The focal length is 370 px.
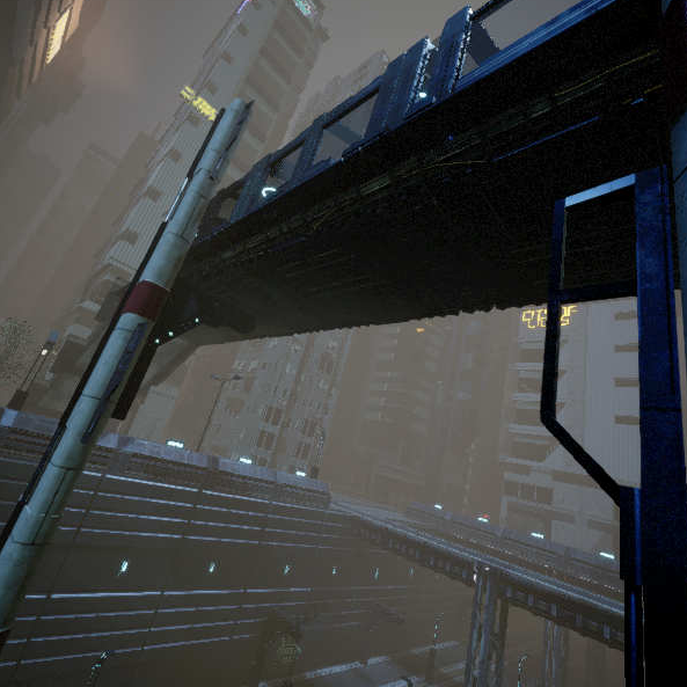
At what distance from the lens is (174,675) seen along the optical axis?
23.9m

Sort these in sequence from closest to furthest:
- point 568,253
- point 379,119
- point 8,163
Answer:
point 568,253 < point 379,119 < point 8,163

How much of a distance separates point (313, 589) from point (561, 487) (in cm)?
4621

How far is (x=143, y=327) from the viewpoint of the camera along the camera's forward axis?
10.7 m

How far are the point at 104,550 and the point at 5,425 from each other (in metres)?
8.75

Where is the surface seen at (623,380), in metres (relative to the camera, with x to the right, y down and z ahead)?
(45.13, 5.85, 58.90)

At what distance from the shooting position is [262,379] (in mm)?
48265

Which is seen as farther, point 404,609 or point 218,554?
point 404,609

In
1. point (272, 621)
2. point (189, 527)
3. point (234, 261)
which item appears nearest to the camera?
point (234, 261)

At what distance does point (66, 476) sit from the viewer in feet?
32.0

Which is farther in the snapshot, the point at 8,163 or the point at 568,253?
the point at 8,163

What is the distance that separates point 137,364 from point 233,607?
23082 mm

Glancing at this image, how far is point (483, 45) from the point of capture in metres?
7.85

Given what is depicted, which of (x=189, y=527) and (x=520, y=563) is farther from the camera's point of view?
(x=520, y=563)

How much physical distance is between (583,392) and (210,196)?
2678 inches

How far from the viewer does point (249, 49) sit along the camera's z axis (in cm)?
5281

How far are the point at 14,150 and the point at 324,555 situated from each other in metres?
97.9

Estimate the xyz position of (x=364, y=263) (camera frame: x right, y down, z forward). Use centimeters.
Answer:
(51, -198, 904)

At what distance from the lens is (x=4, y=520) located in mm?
18845

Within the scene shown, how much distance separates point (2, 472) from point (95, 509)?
4.91 metres

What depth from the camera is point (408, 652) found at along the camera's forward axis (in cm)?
3907

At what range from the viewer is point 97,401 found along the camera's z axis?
33.6 ft

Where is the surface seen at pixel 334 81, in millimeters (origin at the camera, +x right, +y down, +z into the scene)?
(-1821, -52139, 72369)
